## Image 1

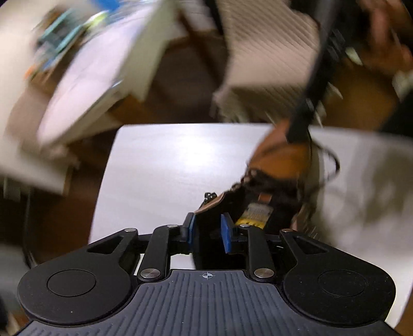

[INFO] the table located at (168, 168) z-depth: 406 millimeters
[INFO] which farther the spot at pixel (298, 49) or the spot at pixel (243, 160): The spot at pixel (298, 49)
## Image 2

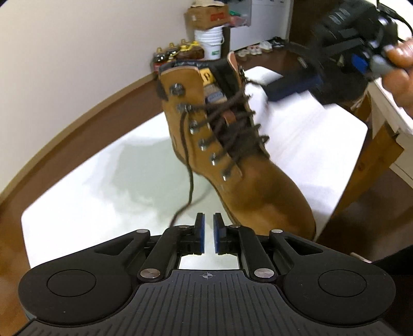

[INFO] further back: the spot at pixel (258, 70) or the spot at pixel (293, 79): The spot at pixel (258, 70)
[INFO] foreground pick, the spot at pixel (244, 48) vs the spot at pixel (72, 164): The spot at pixel (72, 164)
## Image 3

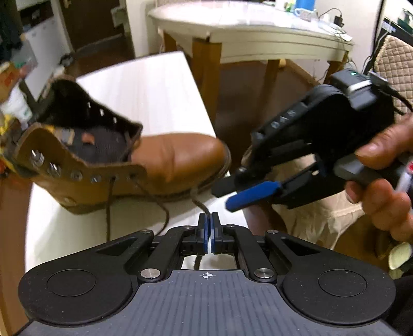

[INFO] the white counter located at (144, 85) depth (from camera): 415 millimeters
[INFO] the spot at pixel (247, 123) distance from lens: 1235 millimeters
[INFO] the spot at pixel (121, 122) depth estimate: 212 millimeters
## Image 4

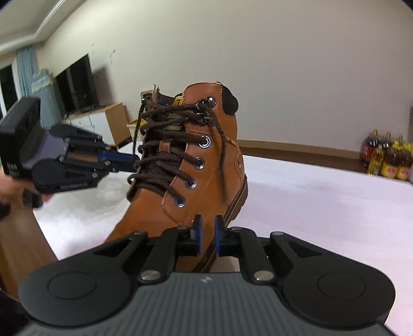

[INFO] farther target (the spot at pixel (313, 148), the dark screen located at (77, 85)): The dark screen located at (77, 85)
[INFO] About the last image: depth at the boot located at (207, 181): 149 millimeters
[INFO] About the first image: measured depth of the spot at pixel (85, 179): 1520 millimeters
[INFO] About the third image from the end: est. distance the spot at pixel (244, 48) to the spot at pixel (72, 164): 2258 millimeters
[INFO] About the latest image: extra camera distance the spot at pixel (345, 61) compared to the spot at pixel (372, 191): 761 millimeters
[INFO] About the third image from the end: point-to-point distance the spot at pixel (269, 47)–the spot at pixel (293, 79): 2750 millimeters
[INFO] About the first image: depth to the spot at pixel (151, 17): 623 millimeters
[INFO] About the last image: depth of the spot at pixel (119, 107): 2091 millimeters
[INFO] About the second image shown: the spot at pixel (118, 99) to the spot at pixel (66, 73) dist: 603 millimeters
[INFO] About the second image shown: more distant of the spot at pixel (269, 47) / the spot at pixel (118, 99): The spot at pixel (269, 47)
